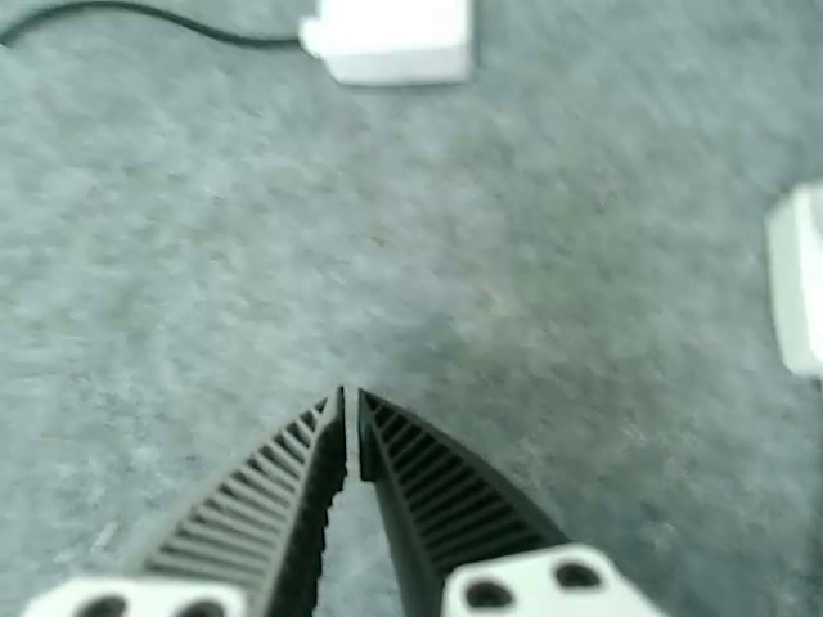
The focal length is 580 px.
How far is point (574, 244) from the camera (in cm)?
18.2
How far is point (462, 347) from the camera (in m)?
0.175
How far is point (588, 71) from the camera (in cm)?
20.0
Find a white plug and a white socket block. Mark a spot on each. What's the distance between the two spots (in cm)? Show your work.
White plug: at (369, 41), depth: about 18.8 cm
White socket block: at (795, 221), depth: about 16.3 cm
Offset across the image: about 13.6 cm
Depth offset = 18.8 - 16.3 = 2.5 cm
Distance = sqrt(offset across the image^2 + depth offset^2) = sqrt(13.6^2 + 2.5^2) = 13.8 cm
